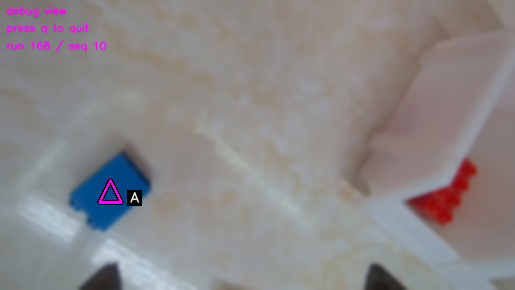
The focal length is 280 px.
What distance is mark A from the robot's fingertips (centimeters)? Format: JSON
{"answer_cm": 12.0}
